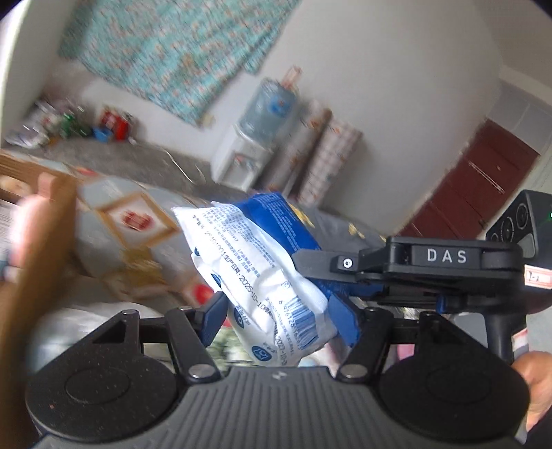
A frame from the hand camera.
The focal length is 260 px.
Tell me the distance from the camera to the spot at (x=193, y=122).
158 centimetres
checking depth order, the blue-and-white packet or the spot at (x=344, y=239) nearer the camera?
the blue-and-white packet
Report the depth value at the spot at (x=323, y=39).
137 centimetres
